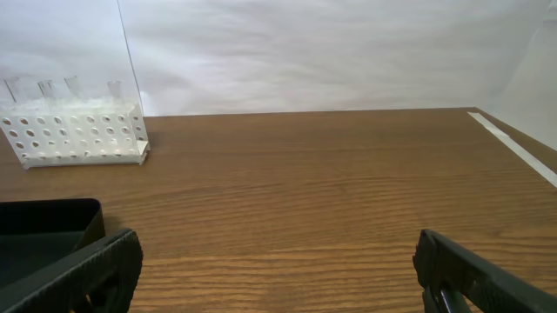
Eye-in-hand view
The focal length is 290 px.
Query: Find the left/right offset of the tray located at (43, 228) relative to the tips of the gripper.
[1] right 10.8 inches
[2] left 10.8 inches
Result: 2
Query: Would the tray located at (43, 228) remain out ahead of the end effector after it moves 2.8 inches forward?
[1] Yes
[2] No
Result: 1
